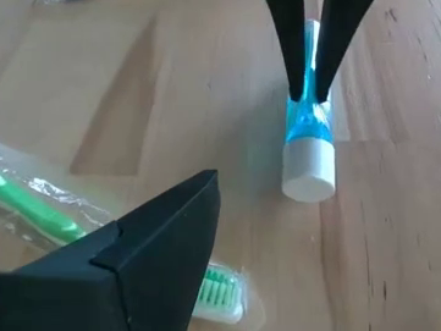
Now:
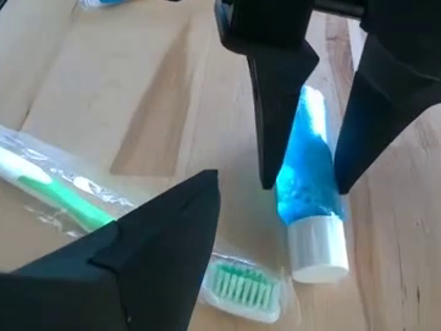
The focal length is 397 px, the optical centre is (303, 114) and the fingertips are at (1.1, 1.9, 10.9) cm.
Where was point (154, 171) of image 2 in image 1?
[116, 170]
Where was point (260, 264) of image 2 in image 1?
[222, 264]
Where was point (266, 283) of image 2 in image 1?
[228, 283]
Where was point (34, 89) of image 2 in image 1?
out of view
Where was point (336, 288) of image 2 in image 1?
[301, 286]
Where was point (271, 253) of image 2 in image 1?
[234, 252]
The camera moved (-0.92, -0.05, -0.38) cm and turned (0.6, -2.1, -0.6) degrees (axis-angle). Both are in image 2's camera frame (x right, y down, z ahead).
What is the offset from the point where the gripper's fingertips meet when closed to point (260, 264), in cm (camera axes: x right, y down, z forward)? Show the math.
Same point in image 1: (222, 264)
Lens distortion: small
Without the rotation = (222, 264) rotated by (-0.6, 2.1, 0.6) degrees = (235, 267)
Shift in x = 235 - 260 = -25 px
Pixels from centre = 235 - 303 = -68 px
Depth = (focal length * move right - pixels from centre * move ahead) / shift = (397 * (-0.92) - (-68) * (-0.38)) / (-25) = (-365.24 - 25.84) / (-25) = -391.08 / (-25) = 15.6 cm
Right of the camera = (x - centre x) * depth / focal length = (260 - 303) * 15.6 / 397 = -1.7 cm
Down from the camera = (y - centre y) * depth / focal length = (264 - 114) * 15.6 / 397 = 5.9 cm
Offset = (right, down, depth) - fingertips = (-1.7, 5.9, 15.6) - (1.1, 1.9, 10.9) = (-2.8, 4.0, 4.7) cm
Between the fingers? no
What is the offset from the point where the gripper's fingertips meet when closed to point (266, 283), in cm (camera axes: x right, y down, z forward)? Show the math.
Same point in image 1: (228, 283)
Lens distortion: small
Without the rotation = (228, 283) rotated by (-0.6, 2.1, 0.6) degrees = (241, 286)
Shift in x = 241 - 266 = -25 px
Pixels from centre = 241 - 303 = -62 px
Depth = (focal length * move right - pixels from centre * move ahead) / shift = (397 * (-0.92) - (-62) * (-0.38)) / (-25) = (-365.24 - 23.56) / (-25) = -388.8 / (-25) = 15.6 cm
Right of the camera = (x - centre x) * depth / focal length = (266 - 303) * 15.6 / 397 = -1.5 cm
Down from the camera = (y - centre y) * depth / focal length = (283 - 114) * 15.6 / 397 = 6.6 cm
Offset = (right, down, depth) - fingertips = (-1.5, 6.6, 15.6) - (1.1, 1.9, 10.9) = (-2.6, 4.7, 4.7) cm
Between the fingers? no
